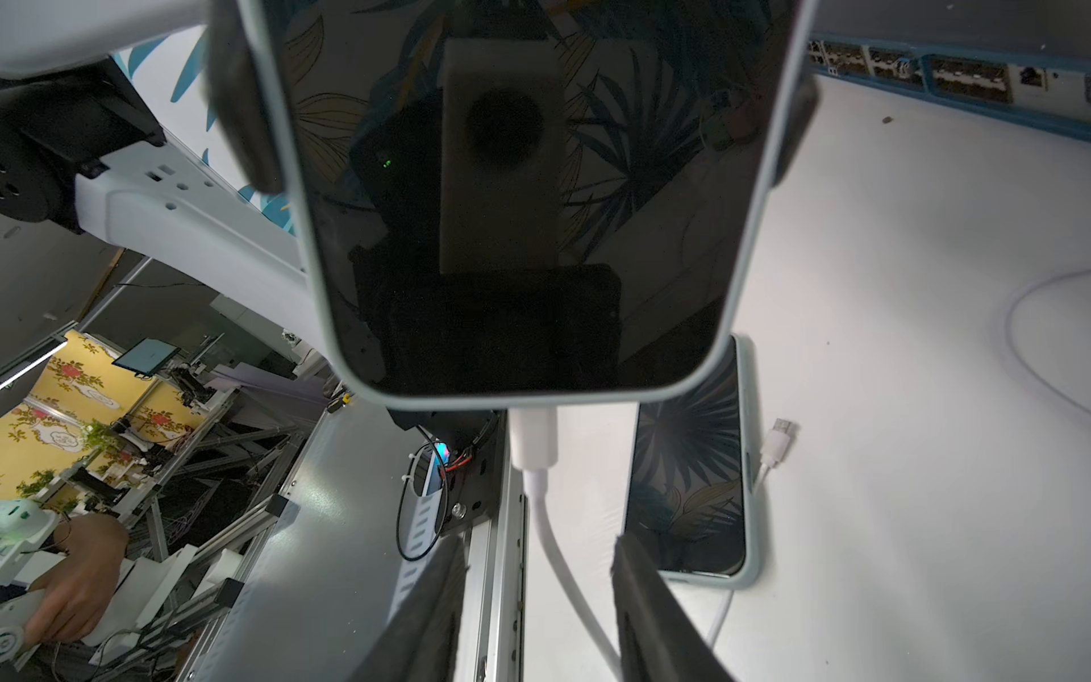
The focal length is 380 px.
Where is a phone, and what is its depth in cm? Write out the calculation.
Position in the image: (691, 515)
Edge pixels: (632, 463), (750, 461)
Apparent span = sqrt((750 - 632)**2 + (463 - 461)**2) = 118 px
Actual span ~ 7.1 cm
Depth = focal length * actual span / apparent span = 380 * 7.1 / 118 = 22.9 cm
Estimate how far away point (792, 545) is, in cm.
18.1
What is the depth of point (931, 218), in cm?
23.3
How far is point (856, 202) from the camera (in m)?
0.277
